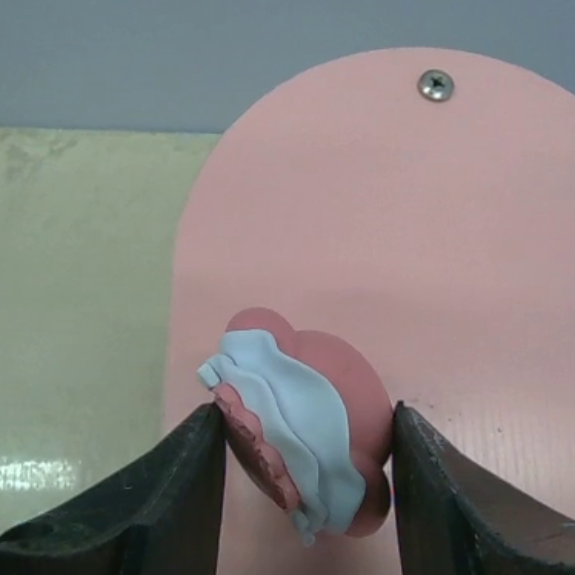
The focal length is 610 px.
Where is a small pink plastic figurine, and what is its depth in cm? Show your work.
Location: (305, 403)
Edge pixels: (235, 317), (382, 520)
Span in pixels = sqrt((382 - 235)^2 + (520 - 317)^2) = 251 px
Actual span ≈ 5.3 cm
Depth = focal length * actual span / span in pixels = 610 * 5.3 / 251 = 12.9 cm
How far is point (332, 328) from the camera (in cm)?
19.0
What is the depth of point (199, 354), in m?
0.183
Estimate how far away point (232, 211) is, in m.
0.198
